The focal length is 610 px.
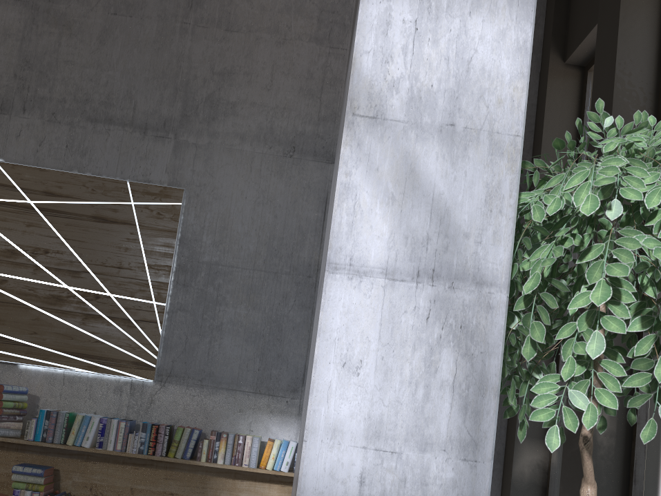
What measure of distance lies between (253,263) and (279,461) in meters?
1.54

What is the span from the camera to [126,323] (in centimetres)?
456

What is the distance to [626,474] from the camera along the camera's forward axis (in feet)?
11.0

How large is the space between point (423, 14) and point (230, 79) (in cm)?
388

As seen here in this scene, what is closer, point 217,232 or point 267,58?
point 217,232

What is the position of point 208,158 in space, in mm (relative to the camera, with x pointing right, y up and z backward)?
(-972, 699, -4955)

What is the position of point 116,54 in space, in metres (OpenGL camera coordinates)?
(-1.72, 1.53, -5.11)

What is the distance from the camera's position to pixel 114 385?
447 cm

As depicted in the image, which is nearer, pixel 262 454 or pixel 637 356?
pixel 637 356

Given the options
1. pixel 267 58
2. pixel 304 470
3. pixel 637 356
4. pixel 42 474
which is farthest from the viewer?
pixel 267 58

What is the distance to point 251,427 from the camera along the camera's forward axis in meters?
4.46

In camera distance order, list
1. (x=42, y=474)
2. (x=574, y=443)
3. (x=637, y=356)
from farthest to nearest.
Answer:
1. (x=42, y=474)
2. (x=574, y=443)
3. (x=637, y=356)

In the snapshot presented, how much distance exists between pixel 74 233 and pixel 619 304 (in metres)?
4.29

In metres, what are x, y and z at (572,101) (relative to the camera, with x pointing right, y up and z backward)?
(1.94, 1.16, -5.10)

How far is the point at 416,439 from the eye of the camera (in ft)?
4.06

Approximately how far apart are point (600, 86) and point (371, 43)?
3.19 metres

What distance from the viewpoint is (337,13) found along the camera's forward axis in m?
5.33

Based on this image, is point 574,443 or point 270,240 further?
point 270,240

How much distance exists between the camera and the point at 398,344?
1.29m

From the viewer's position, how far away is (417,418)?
4.10 feet

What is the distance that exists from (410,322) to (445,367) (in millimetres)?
121

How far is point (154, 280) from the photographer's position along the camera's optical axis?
4.66 metres

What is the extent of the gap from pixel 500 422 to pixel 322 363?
12.3 ft
